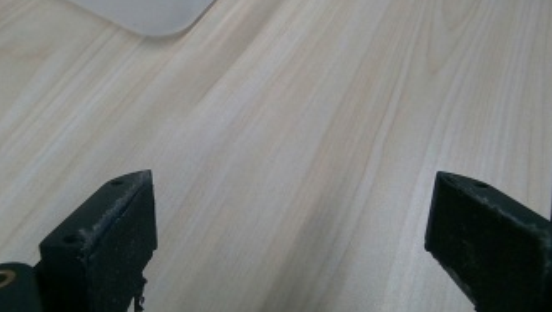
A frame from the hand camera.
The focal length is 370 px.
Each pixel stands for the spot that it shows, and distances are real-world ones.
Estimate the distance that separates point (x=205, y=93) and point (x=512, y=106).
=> Looks like 159 millimeters.
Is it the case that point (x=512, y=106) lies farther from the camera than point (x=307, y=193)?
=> yes
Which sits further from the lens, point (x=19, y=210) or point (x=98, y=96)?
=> Point (x=98, y=96) lies farther out.
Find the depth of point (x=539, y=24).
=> That's 234 millimeters.
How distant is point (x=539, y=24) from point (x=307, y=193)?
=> Straight line: 195 millimeters.
